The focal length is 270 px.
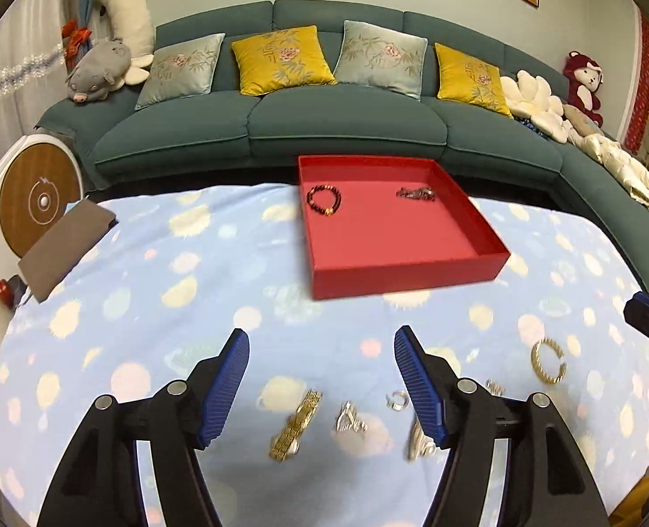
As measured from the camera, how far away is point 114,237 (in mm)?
336

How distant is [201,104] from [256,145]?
33.6 cm

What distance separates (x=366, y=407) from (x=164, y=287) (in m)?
0.255

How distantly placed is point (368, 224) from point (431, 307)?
0.489 feet

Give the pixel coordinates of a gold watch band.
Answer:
(296, 427)

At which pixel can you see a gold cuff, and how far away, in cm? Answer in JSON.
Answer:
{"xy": [547, 360], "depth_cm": 22.7}

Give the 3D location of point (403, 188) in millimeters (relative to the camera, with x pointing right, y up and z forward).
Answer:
(132, 125, 428)

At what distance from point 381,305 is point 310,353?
0.092 m

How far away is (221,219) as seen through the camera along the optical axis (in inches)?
14.48

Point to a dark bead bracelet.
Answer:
(323, 199)

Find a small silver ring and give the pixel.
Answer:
(397, 400)

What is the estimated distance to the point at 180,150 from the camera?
809mm

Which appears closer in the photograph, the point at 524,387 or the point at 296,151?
the point at 524,387

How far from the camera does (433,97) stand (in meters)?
1.068

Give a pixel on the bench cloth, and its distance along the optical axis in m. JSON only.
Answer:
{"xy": [145, 286], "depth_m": 0.282}

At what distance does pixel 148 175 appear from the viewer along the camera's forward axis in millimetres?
901

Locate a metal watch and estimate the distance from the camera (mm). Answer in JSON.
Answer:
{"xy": [416, 193], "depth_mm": 423}

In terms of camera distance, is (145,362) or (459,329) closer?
(145,362)

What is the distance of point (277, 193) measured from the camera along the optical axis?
416 millimetres

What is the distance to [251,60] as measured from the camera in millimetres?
937

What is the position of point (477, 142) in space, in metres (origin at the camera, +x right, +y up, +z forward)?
(0.577, 0.458, 0.840)

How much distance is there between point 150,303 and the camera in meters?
0.265

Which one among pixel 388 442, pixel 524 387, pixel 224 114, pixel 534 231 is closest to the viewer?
pixel 388 442
